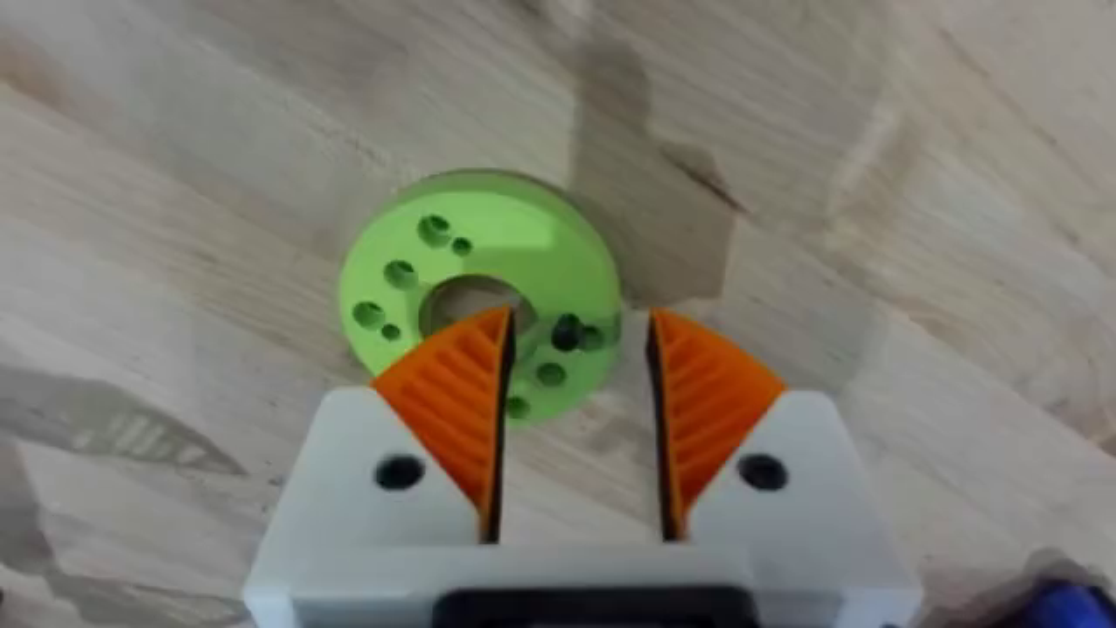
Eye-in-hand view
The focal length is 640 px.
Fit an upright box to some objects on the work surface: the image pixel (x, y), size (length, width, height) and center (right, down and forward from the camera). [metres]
1. green plastic disc: [511, 229], [0.085, 0.076, 0.021], [-0.021, -0.007, 0.202] m

